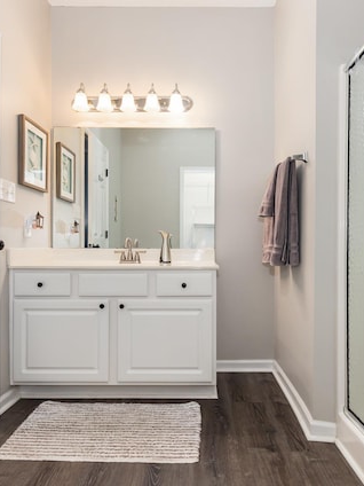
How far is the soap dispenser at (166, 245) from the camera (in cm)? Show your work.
Edge pixels: (165, 231), (165, 264)
Actual size ≈ 21.3 cm
Size in pixels = 264 - 231 = 33 px
Focal length ≈ 430 px
Distance = focal length × actual size / size in pixels = 430 × 21.3 / 33 = 277.5 cm
